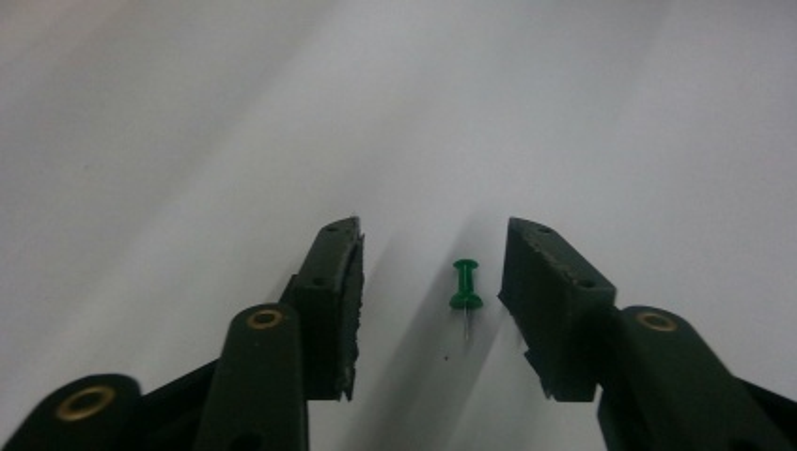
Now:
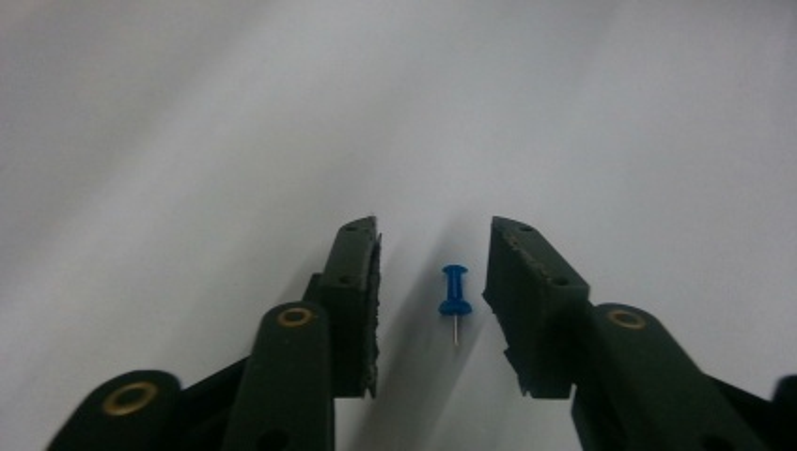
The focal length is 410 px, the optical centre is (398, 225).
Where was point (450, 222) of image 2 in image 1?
[467, 221]
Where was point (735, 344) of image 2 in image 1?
out of view
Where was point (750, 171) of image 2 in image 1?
out of view
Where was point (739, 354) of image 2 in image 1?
out of view
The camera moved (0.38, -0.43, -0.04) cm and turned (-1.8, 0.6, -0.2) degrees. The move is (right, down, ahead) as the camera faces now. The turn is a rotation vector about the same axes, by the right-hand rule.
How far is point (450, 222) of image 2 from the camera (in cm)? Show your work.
Match in image 1: (467, 221)
Lens distortion: small
Corrected for the turn = (467, 221) rotated by (1.8, -0.6, 0.2) degrees = (463, 208)
Shift in y = 208 - 222 = -14 px
Pixels from centre = 208 - 225 = -17 px
Depth = (focal length × move down - pixels from centre × move ahead) / shift = (410 × (-0.43) - (-17) × (-0.04)) / (-14) = (-176.3 - 0.68) / (-14) = -176.98 / (-14) = 12.6 cm
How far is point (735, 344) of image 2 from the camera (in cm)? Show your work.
Match in image 1: out of view, so can't triangulate
Estimated depth ≈ 11.9 cm
